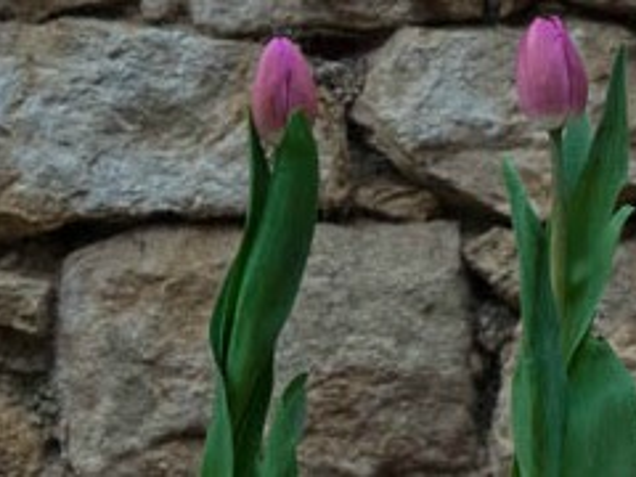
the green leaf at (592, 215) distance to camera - 88.5 in
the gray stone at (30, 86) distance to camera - 114.6 in
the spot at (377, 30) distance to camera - 115.4 in
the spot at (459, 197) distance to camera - 113.8 in
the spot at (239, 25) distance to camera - 115.4 in
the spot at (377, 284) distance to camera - 113.2 in
